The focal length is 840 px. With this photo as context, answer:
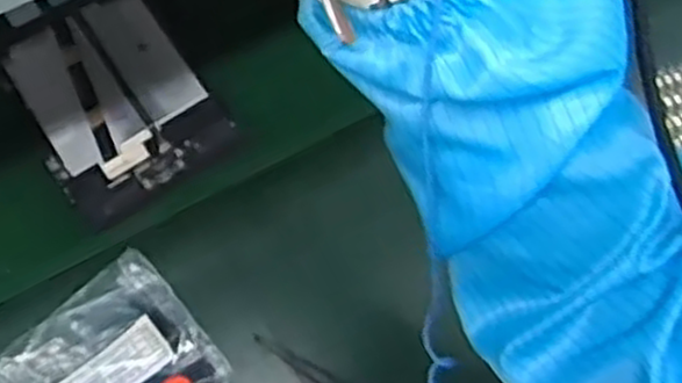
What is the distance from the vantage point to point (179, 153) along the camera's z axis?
700 mm

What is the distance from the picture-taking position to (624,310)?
32.4 centimetres

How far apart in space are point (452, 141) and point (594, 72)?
0.052 metres

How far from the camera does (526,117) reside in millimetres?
285

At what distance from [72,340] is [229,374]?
0.404 feet

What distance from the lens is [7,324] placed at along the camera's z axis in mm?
693

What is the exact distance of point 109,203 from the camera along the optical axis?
0.676m

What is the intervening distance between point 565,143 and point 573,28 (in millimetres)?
39

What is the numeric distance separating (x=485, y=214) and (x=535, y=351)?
0.070 meters

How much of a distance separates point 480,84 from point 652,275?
0.360ft

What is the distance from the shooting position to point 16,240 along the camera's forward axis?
718mm

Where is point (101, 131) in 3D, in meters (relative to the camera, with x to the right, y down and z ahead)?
(-0.204, -0.052, 0.706)

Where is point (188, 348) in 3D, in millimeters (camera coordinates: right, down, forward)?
(-118, 120, 664)

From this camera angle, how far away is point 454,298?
1.202 feet

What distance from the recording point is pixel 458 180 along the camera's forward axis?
30.0 cm

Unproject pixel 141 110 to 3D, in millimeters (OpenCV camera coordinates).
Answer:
(-172, -70, 709)

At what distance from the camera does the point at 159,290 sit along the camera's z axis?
2.210 ft
